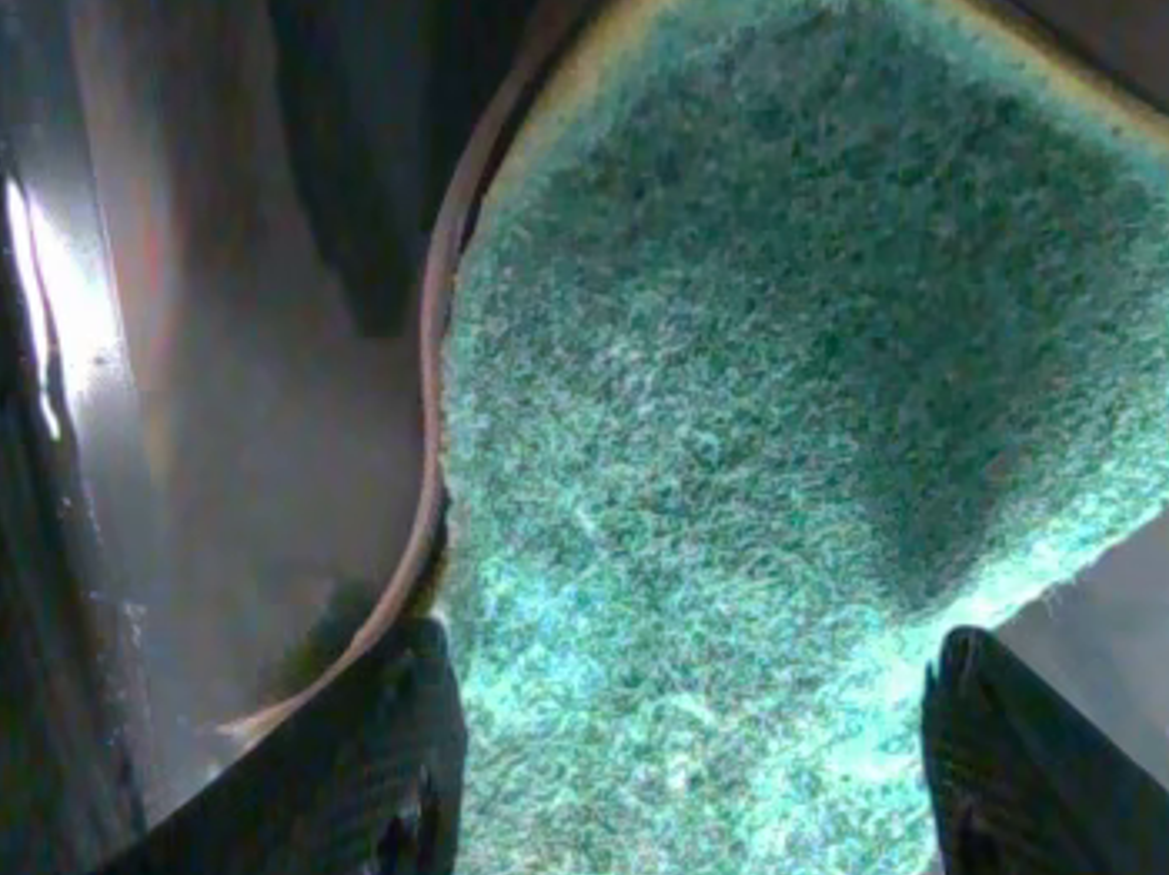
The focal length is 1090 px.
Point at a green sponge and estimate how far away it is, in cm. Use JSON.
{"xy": [886, 365], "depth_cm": 8.4}
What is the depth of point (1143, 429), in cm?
8.8
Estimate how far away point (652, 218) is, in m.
0.078
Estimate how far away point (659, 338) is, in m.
0.083
